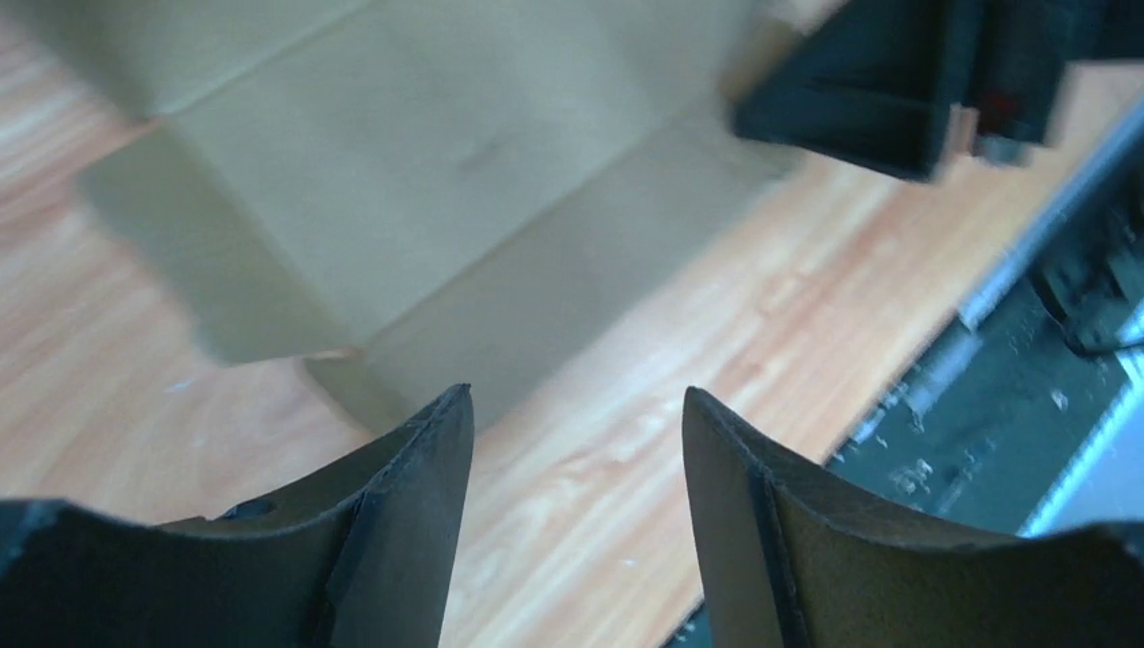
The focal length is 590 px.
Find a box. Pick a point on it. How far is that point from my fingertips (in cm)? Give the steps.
Where the fingertips would meet: pixel (577, 397), depth ≈ 14.9 cm
Box: pixel (431, 174), depth ≈ 20.6 cm
Ahead = object depth − fingertip depth = 20.6 − 14.9 = 5.7 cm
Right of the fingertips ≈ -5.2 cm
Down from the fingertips ≈ -7.2 cm
Distance = √(ahead² + right² + down²) = √(5.7² + (-5.2)² + (-7.2)²) = 10.6 cm
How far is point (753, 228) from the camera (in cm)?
25.0
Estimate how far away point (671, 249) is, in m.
0.238
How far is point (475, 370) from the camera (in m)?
0.214
